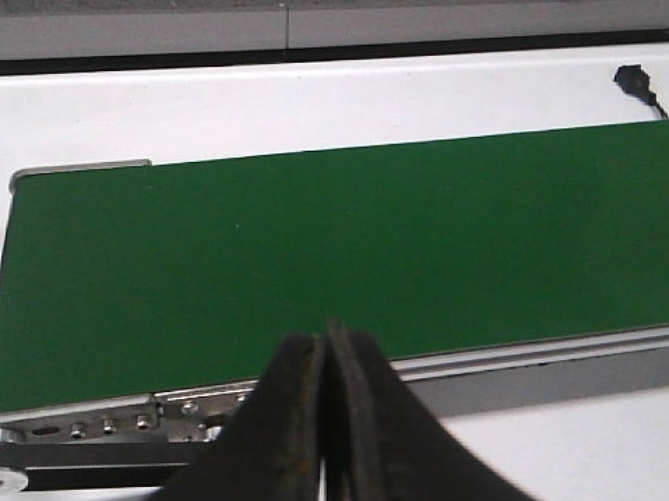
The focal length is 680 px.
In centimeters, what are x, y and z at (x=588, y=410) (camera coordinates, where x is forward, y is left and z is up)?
(39.8, -14.4, -9.1)

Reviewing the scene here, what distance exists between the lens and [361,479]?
0.253 feet

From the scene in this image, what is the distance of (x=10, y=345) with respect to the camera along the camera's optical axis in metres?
0.33

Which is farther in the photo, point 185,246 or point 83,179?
point 83,179

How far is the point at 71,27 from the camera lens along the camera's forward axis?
1.739 feet

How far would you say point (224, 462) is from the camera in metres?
0.08

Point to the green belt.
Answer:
[362, 253]

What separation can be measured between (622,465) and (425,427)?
1.114 ft

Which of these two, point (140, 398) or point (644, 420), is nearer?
point (140, 398)

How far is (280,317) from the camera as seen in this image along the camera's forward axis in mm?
345

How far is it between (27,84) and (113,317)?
301mm

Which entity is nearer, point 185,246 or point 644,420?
point 185,246

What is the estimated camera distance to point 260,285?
1.167 ft

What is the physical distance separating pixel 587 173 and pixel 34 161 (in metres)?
0.38

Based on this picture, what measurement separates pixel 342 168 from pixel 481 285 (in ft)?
0.36

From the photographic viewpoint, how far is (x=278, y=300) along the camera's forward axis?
13.82 inches

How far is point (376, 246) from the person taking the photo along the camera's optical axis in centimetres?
37.6

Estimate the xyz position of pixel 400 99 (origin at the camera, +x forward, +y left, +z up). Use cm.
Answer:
(56.3, -5.4, 12.5)
